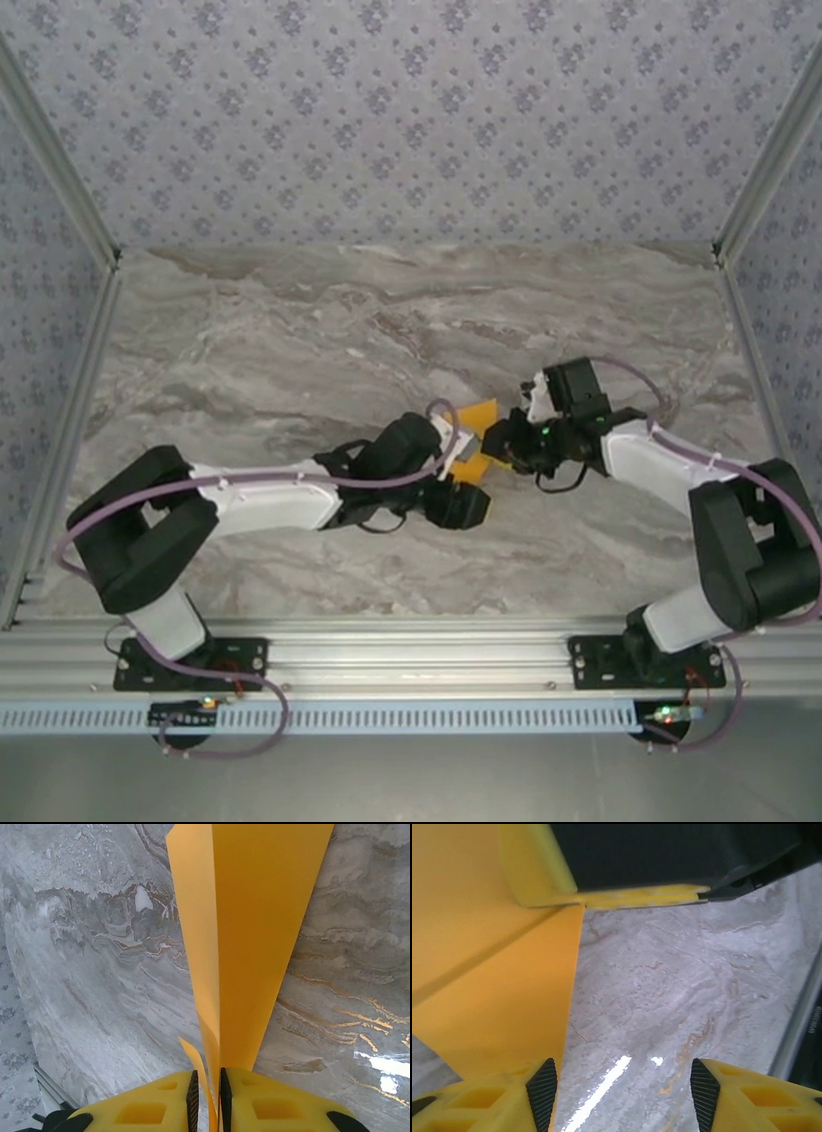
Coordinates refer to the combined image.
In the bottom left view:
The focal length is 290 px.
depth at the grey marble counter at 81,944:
30.1 centimeters
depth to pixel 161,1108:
6.9 centimeters
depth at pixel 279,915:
12.4 centimeters
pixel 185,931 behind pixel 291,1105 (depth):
9.9 centimeters
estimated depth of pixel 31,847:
33.8 centimeters
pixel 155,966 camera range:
21.1 centimeters
